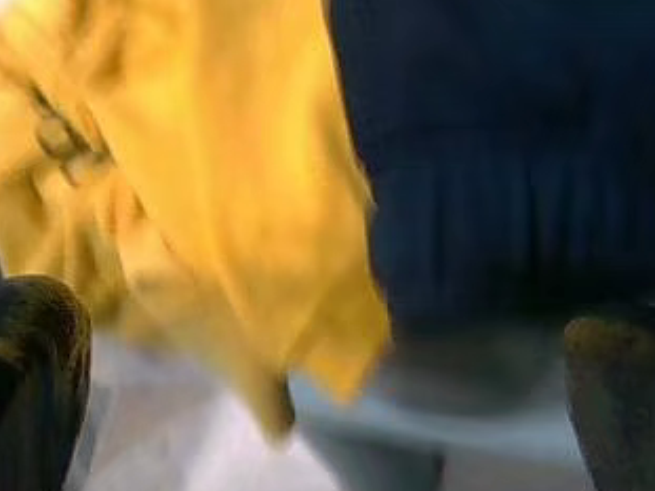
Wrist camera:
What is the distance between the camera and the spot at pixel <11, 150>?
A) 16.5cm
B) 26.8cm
B
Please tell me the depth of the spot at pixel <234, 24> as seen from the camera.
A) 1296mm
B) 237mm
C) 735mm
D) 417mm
B
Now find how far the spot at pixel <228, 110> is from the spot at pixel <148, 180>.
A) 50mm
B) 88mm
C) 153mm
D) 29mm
D
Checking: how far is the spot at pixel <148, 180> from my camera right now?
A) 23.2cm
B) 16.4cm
A
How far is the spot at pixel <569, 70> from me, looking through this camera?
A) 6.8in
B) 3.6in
A
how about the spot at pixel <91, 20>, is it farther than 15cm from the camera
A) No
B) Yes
B
